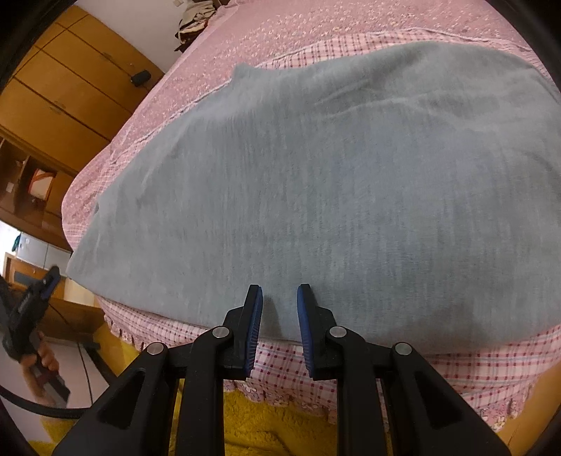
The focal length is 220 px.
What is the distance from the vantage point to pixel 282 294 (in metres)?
0.111

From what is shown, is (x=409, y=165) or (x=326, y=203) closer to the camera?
(x=409, y=165)

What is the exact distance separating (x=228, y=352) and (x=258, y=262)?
0.192 feet

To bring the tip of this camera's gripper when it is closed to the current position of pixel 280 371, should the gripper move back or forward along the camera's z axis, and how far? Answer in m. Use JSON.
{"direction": "back", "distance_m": 0.023}

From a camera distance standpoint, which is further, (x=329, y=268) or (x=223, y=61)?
(x=223, y=61)

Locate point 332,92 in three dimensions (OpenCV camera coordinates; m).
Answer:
(0.030, -0.080, 0.100)

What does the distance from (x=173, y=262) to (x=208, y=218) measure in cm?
4.8

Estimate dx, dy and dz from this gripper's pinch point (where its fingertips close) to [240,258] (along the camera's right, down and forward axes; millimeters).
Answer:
(-24, -21, -4)

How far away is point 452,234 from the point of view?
0.070 meters

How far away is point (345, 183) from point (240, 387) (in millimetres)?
152

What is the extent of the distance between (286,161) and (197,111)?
11.4 cm

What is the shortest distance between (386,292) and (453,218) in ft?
0.150

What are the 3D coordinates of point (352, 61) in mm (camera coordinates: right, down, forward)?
(43, -101, 90)

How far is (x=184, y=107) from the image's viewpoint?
233 millimetres

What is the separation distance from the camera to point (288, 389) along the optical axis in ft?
0.340

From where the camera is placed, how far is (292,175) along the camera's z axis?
115mm

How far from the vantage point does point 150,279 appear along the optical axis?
0.160m

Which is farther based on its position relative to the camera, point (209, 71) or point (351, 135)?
point (209, 71)

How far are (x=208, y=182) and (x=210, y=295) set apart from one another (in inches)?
3.04

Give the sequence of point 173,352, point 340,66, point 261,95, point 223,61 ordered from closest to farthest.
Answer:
point 173,352 < point 340,66 < point 261,95 < point 223,61

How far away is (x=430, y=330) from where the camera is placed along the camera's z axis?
2.78 inches

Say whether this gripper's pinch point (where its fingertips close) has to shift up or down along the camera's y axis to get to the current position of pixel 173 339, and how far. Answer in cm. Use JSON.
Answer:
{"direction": "down", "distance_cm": 4.9}

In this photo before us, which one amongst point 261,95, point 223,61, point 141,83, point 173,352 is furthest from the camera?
point 141,83

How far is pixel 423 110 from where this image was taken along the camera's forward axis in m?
0.077

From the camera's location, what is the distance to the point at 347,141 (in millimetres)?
100

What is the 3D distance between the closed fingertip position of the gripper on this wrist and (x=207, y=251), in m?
0.055

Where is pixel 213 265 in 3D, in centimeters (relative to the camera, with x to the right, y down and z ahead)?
(-4.3, 2.1, 13.4)
